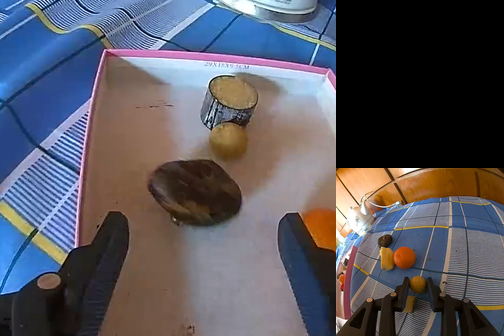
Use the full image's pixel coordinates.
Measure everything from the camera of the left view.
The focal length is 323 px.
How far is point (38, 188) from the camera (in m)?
0.17
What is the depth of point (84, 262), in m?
0.08
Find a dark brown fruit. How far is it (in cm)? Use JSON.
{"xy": [195, 191], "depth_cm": 15.7}
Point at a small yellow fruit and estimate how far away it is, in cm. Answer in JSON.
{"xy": [228, 141], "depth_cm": 20.3}
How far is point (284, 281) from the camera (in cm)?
16.2
